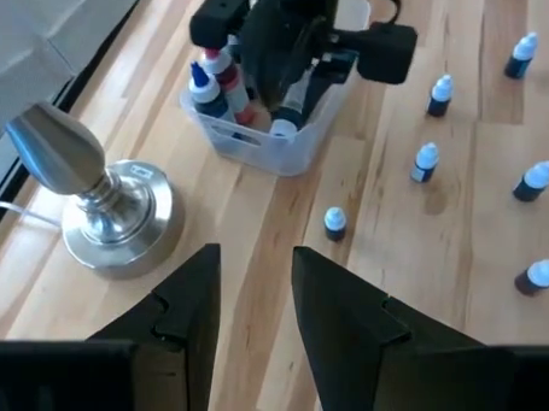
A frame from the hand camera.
Input: In OpenGL-style texture coordinates with v = 0 at the bottom of the image, which has the smaller v, the white cap at [544, 271] or the bottle at [523, 53]?
Output: the white cap
Input: Is a small leftward camera yaw a good way to centre the white cap at [544, 271]?
Output: no
Input: Which side of the image centre has room free of the white cap at [544, 271], right or left?
Output: left
